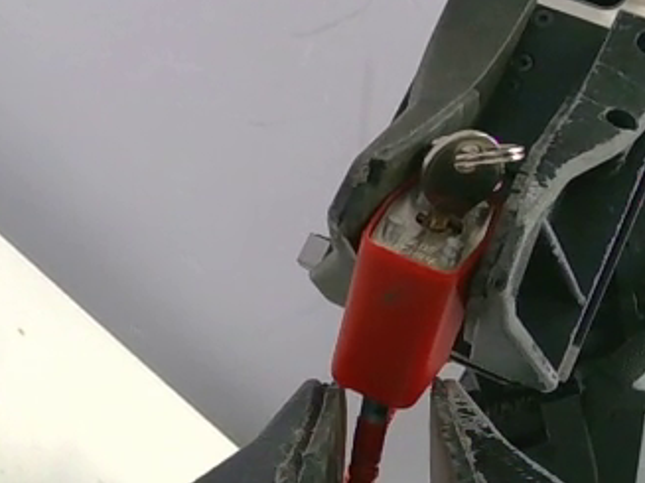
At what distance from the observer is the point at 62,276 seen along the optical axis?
57.9cm

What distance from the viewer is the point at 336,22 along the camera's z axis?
536mm

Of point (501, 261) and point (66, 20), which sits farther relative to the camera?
point (66, 20)

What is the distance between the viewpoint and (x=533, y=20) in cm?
21.8

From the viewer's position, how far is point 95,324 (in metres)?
0.537

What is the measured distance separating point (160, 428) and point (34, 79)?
0.245m

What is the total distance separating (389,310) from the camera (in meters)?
0.125

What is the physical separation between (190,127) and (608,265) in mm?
398

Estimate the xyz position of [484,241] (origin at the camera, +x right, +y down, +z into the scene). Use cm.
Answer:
(2.7, 0.0, 12.5)

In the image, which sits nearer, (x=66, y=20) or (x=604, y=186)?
(x=604, y=186)

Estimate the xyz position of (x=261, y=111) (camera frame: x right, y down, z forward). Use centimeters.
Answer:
(-4.2, -9.0, 55.3)

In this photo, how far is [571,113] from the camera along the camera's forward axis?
0.176m

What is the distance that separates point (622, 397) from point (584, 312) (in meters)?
0.110

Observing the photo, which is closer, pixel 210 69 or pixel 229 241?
pixel 210 69

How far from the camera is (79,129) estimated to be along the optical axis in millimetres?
547

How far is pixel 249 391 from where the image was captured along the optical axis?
24.79 inches

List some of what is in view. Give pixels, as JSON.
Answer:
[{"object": "red cable lock", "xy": [401, 314]}]

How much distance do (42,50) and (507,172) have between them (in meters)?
0.464
